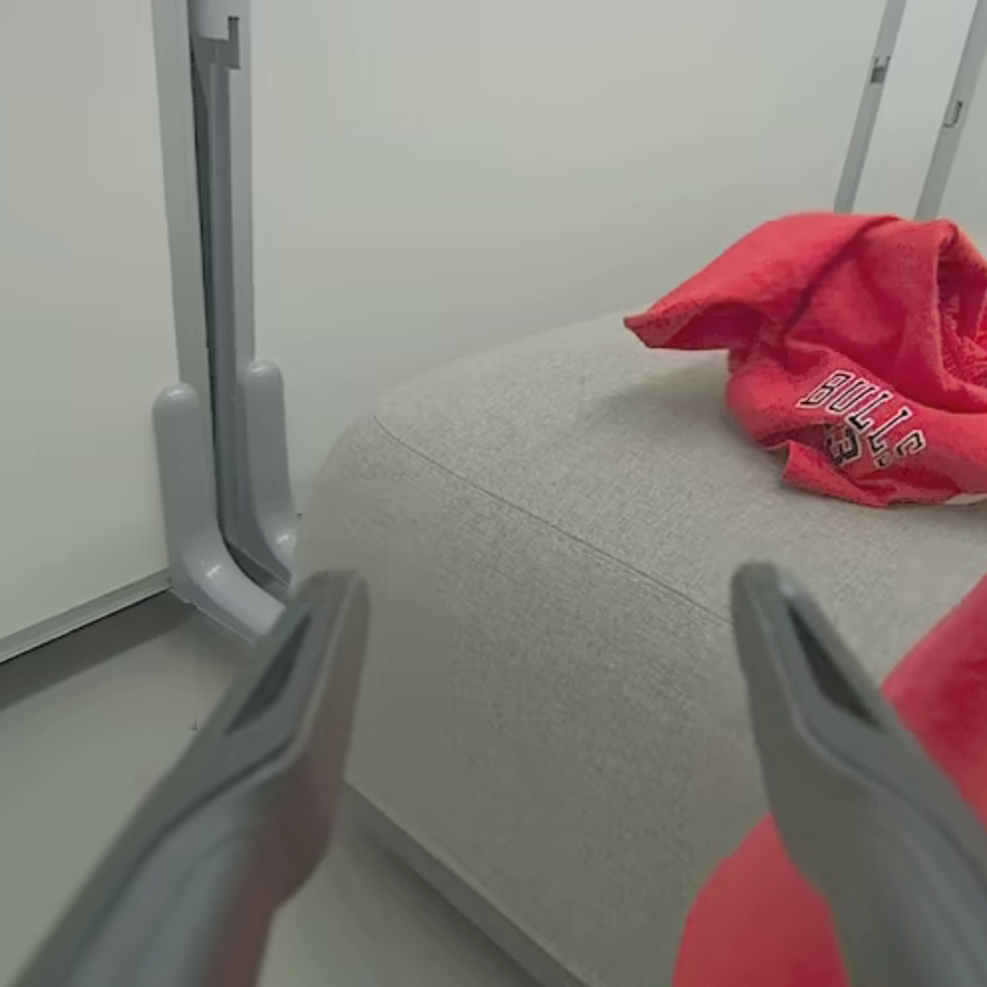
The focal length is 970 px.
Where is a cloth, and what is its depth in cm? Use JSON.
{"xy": [858, 309], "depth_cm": 45.9}
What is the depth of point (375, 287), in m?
0.867
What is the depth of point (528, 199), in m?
0.972
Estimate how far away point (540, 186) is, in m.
0.976
